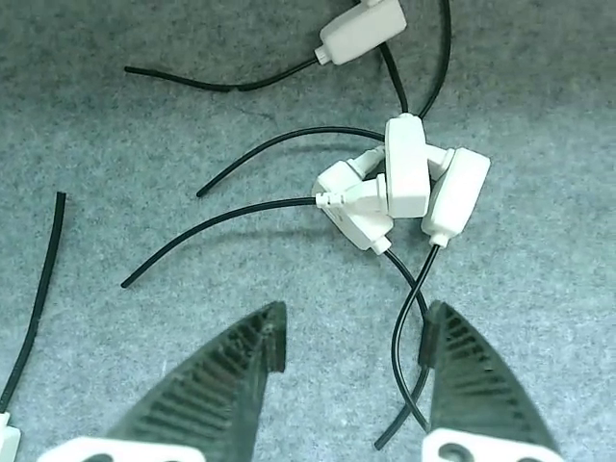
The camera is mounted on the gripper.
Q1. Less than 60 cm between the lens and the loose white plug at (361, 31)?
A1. Yes

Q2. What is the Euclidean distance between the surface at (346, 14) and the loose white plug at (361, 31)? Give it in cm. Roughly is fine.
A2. 2 cm

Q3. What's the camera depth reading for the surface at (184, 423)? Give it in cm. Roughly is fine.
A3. 9 cm

